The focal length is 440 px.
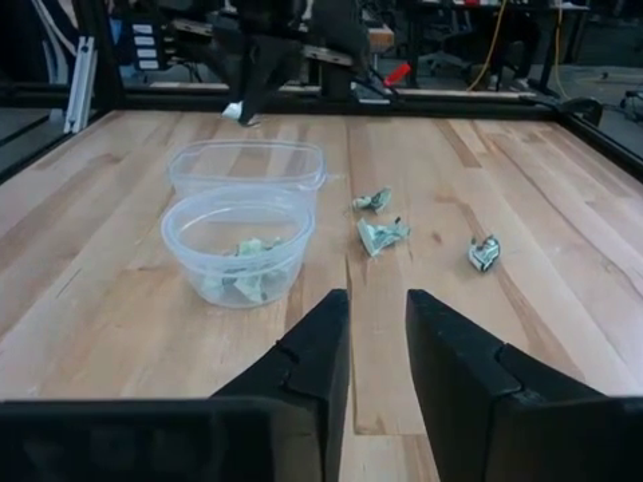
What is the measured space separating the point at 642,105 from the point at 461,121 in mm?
3457

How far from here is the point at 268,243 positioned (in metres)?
0.367

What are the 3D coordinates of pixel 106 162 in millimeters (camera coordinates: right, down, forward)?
(-253, -93, 525)

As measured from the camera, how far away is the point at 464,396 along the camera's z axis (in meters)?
0.071

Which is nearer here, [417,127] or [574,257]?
[574,257]

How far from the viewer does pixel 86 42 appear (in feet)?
2.084

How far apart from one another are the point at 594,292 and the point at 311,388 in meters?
0.338

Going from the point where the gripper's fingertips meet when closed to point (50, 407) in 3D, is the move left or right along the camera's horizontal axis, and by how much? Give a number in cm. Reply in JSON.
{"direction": "left", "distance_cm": 3.8}

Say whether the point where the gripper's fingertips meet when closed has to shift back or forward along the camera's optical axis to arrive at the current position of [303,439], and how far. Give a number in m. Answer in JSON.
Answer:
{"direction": "back", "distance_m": 0.068}

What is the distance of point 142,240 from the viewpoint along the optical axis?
38.2 centimetres

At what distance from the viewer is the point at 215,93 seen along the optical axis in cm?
72.5

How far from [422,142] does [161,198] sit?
348 mm

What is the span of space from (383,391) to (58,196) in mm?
386

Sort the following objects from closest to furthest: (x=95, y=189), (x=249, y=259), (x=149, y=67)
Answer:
(x=249, y=259) < (x=95, y=189) < (x=149, y=67)

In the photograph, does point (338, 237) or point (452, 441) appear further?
point (338, 237)

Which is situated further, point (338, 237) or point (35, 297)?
point (338, 237)

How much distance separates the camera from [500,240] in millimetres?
386

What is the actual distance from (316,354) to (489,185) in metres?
0.463

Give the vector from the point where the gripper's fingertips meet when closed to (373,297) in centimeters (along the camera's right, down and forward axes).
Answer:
(2.2, 2.4, 21.0)

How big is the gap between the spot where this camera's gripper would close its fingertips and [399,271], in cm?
24.2

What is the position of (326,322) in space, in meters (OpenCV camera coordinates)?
(0.001, 0.016, 0.084)

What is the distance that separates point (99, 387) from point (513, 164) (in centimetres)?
50.2

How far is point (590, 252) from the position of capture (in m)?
0.369

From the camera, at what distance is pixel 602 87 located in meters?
3.424

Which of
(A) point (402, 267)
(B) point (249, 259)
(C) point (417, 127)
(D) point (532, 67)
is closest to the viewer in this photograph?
(B) point (249, 259)

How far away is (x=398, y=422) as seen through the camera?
231mm

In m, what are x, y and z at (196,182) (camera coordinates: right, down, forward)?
(-0.134, -0.063, 0.477)
